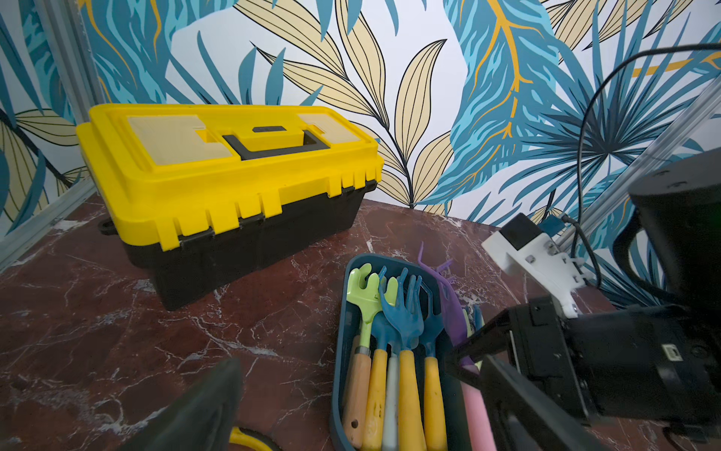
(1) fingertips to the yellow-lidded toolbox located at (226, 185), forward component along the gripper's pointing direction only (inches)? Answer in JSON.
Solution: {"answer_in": 7.1}
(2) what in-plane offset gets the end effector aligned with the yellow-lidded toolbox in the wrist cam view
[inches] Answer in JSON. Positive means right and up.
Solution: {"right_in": -5.3, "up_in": 0.3}
